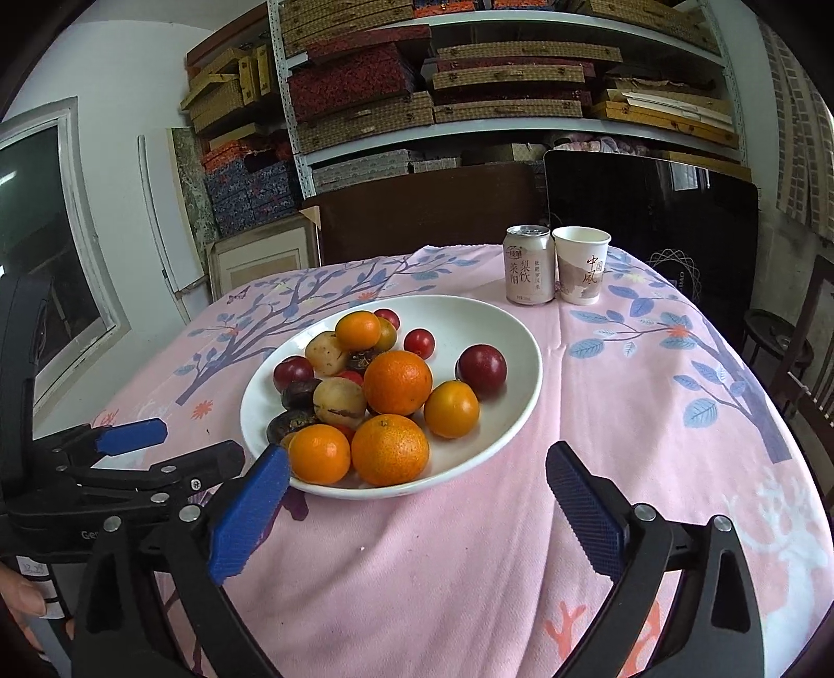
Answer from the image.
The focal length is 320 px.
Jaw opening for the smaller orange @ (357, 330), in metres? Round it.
0.04 metres.
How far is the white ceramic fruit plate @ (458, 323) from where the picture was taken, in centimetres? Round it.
33 centimetres.
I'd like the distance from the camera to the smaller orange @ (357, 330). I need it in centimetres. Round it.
28 centimetres.
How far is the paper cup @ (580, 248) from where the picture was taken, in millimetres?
308 millimetres.
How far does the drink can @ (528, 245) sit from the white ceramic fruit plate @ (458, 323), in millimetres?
122 millimetres.
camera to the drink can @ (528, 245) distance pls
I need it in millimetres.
335 millimetres.
